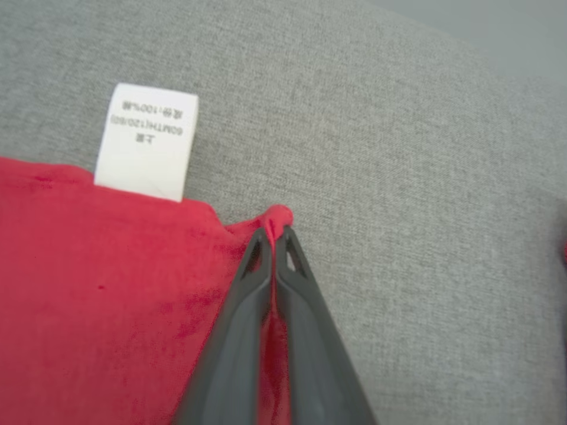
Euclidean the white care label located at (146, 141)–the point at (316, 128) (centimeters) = 7.6
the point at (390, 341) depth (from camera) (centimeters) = 11.0
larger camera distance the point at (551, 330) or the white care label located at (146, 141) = point at (551, 330)
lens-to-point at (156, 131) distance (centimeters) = 8.4
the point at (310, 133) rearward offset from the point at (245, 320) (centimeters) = 6.4
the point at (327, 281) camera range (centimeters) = 11.0
